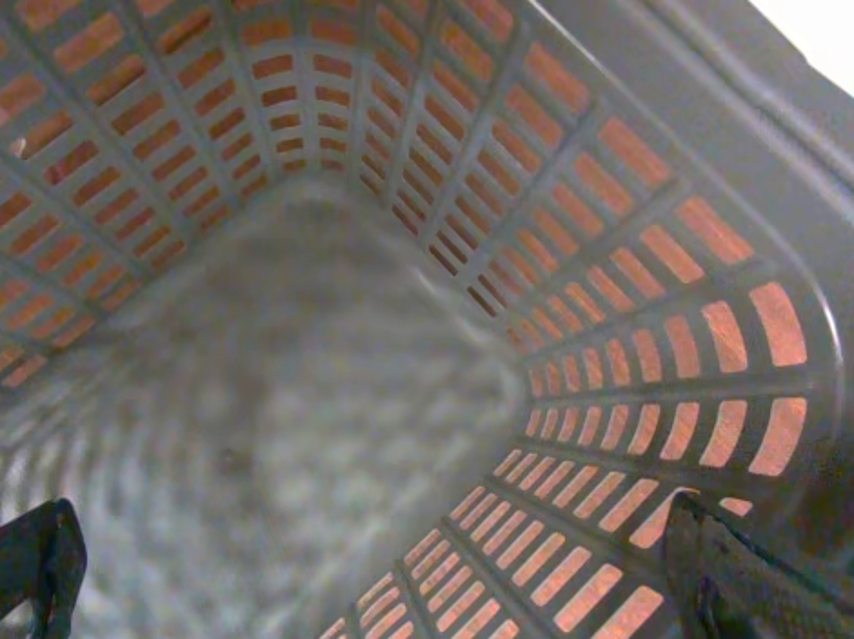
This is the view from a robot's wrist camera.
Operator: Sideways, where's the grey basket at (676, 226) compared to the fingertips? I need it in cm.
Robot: Right 9.8 centimeters.
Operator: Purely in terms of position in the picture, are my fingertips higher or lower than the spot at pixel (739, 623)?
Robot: Higher.
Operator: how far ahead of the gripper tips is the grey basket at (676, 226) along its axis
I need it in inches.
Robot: 4.6 inches.
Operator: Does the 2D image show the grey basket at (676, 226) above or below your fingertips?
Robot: Above.
